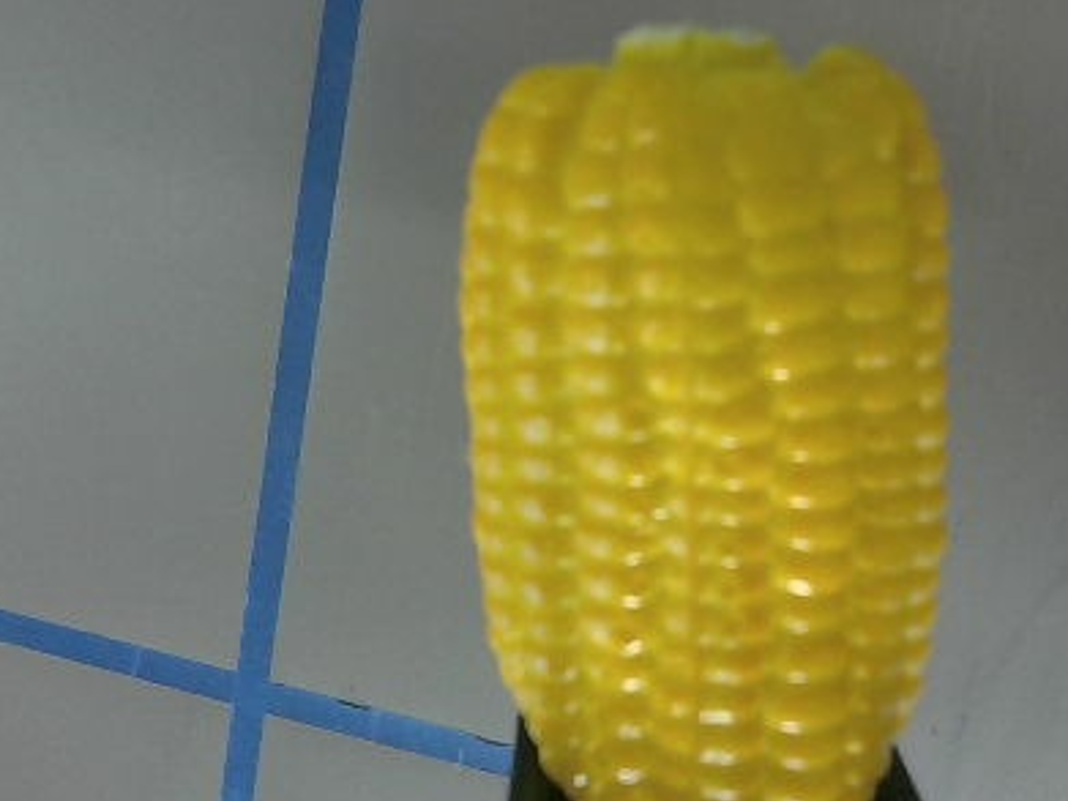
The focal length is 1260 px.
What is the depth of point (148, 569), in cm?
35.1
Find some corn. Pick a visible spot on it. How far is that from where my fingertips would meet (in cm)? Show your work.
Where the fingertips would meet: pixel (695, 783), depth ≈ 16.0 cm
Corn: pixel (708, 231), depth ≈ 11.5 cm
Ahead = object depth - fingertip depth = 11.5 - 16.0 = -4.5 cm
Right of the fingertips ≈ -0.2 cm
Down from the fingertips ≈ -6.7 cm
Distance = √(ahead² + right² + down²) = √((-4.5)² + (-0.2)² + (-6.7)²) = 8.1 cm
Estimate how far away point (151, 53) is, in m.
0.325
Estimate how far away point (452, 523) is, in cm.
33.4
